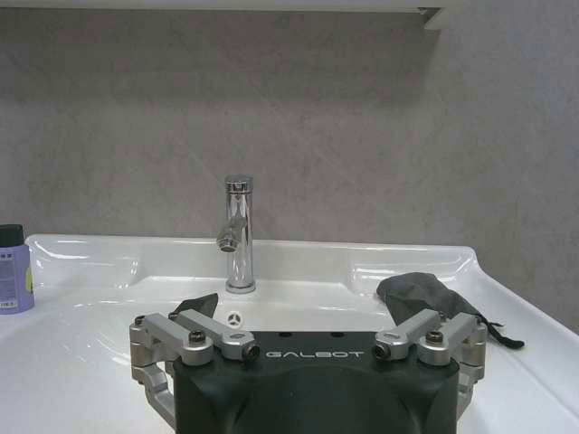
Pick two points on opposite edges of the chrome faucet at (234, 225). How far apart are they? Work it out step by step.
Physical size ≈ 18.4 cm
Opposite edges: (234, 175), (236, 291)
Size in pixels = √((236 - 234)² + (291 - 175)²) = 116 px
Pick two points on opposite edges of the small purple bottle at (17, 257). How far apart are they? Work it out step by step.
Physical size ≈ 11.8 cm
Opposite edges: (17, 224), (17, 313)
Size in pixels = 313 - 224 = 89 px
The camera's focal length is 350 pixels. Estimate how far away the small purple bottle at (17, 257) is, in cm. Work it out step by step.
Distance from the camera = focal length · physical size / size in pixels = 350 · 11.8 / 89 = 46.4 cm
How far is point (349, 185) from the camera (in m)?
0.595
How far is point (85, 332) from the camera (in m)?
0.469
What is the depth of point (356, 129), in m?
0.577
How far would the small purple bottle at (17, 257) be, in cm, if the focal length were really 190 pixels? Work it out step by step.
Distance from the camera = focal length · physical size / size in pixels = 190 · 11.8 / 89 = 25.2 cm
